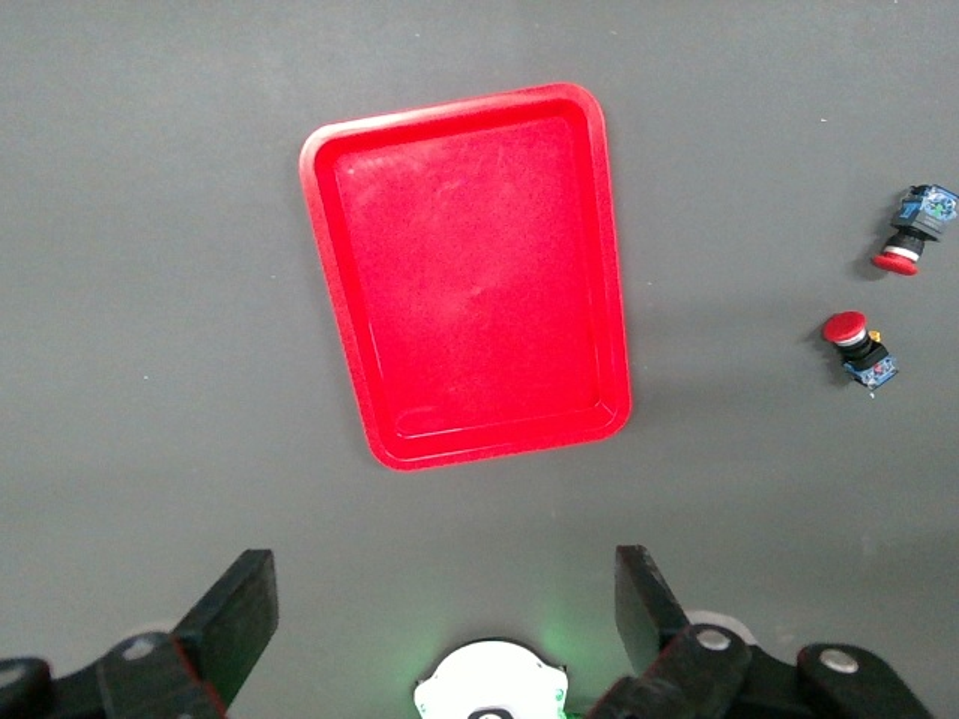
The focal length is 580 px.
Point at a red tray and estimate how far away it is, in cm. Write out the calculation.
Position in the image: (465, 228)
Edge pixels: (444, 103), (506, 453)
Span in the image = sqrt((506 - 444)**2 + (453 - 103)**2) = 355 px
True span ~ 33.7 cm
Distance = focal length * true span / span in the image = 580 * 33.7 / 355 = 55.1 cm
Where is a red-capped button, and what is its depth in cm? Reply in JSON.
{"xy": [844, 325], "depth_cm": 56.4}
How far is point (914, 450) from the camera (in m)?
0.629
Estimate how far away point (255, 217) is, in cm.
53.5
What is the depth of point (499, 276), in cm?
55.8
